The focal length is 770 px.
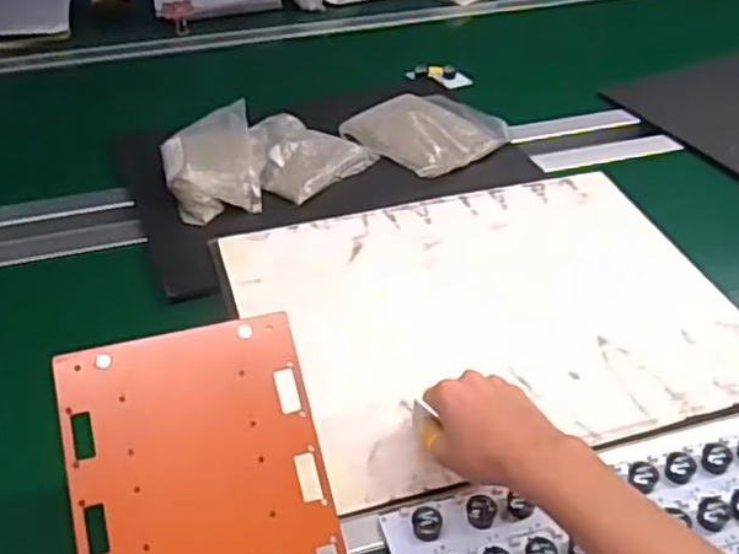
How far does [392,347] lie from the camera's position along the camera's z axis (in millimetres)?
722

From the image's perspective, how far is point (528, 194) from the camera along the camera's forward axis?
909 mm

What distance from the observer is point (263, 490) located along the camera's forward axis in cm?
49.5

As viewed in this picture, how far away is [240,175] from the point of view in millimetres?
893

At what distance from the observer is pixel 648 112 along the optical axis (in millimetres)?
1074

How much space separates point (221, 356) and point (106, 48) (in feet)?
3.04

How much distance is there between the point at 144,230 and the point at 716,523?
64.0cm

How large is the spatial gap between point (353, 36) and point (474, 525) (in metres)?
1.03

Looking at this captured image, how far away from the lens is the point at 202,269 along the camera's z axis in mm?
803

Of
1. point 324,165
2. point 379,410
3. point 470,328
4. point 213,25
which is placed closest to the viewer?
point 379,410

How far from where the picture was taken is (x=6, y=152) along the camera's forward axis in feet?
4.12

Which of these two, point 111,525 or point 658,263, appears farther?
point 658,263

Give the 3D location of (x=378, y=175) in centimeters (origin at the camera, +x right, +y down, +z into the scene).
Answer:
(1.0, -12.5, 94.2)

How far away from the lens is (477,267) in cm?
81.5

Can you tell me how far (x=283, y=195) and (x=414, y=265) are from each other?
0.20m

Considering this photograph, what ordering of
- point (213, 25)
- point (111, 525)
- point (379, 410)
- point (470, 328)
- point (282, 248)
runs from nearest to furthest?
point (111, 525) < point (379, 410) < point (470, 328) < point (282, 248) < point (213, 25)

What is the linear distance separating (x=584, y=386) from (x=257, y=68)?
87.3 cm

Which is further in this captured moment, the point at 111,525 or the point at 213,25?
the point at 213,25

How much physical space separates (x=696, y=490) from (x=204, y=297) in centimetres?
47.8

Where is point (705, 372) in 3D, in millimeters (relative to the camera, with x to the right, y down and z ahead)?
(304, 87, 701)

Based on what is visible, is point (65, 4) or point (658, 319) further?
point (65, 4)

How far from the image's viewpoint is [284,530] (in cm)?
48.7

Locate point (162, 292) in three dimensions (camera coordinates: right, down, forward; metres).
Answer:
(-0.211, 0.016, 0.778)
